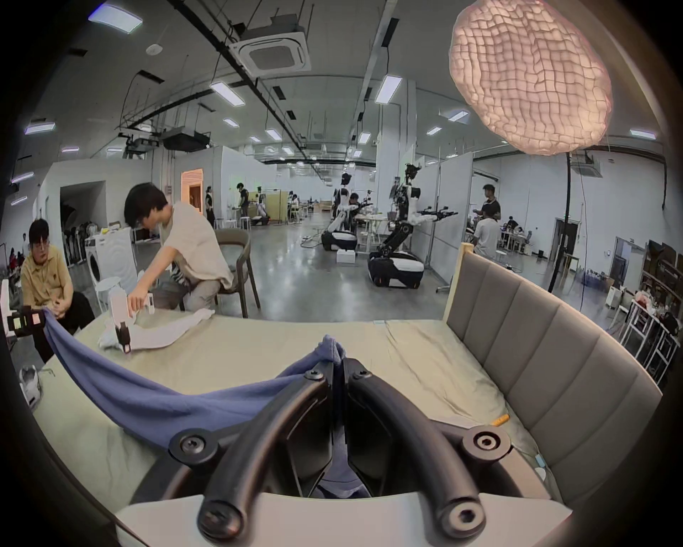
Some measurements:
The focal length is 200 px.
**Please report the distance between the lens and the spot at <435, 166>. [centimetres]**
278.2cm.

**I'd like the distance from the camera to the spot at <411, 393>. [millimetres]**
513mm.

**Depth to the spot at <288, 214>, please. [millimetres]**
6595mm.

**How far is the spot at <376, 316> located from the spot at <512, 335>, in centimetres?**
142.1cm.

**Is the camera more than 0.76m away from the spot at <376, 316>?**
Yes.

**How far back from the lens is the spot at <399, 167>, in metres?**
5.031m.

